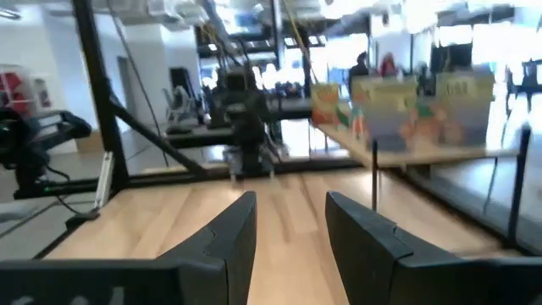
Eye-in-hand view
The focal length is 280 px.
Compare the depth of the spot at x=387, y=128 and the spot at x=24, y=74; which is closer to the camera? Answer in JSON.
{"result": "spot at x=387, y=128"}
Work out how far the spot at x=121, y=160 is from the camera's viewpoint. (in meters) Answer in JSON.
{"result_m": 0.73}
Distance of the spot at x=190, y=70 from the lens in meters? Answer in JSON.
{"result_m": 4.10}
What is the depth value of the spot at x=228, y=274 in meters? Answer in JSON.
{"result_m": 0.06}
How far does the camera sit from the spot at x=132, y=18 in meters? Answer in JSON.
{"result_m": 3.87}
